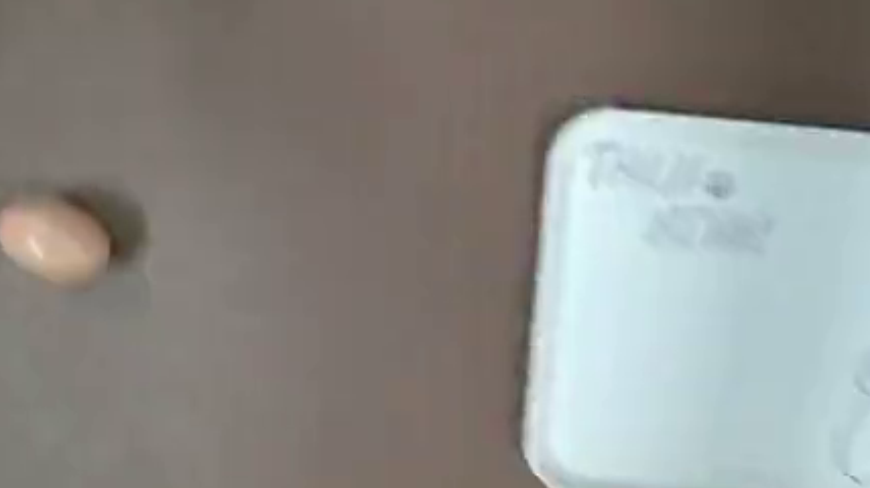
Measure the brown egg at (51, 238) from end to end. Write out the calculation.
True size ~ 6.3 cm
Edge pixels: (0, 212), (107, 266)
Size in the image = sqrt((107 - 0)**2 + (266 - 212)**2) = 120 px
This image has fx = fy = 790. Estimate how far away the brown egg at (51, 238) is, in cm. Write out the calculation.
Depth = focal length * true size / size in the image = 790 * 6.3 / 120 = 41.5 cm
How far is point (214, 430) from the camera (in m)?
0.471
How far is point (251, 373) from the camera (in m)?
0.464
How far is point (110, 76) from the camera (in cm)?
43.8
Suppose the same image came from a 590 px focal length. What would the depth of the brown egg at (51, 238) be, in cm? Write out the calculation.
Depth = focal length * true size / size in the image = 590 * 6.3 / 120 = 31.0 cm
